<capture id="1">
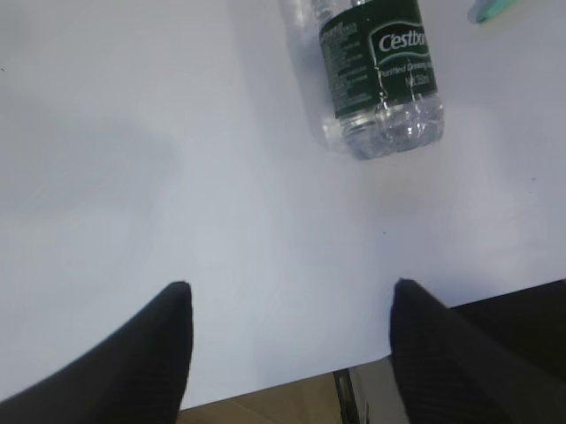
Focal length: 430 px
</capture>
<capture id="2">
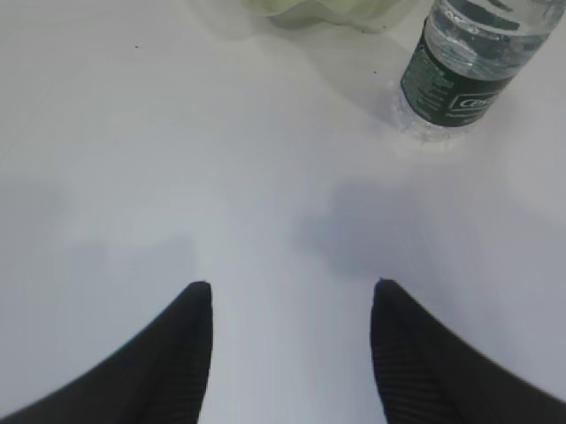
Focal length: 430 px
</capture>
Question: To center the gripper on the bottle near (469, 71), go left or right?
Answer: right

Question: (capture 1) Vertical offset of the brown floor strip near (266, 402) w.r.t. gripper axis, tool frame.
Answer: down by 18.6 centimeters

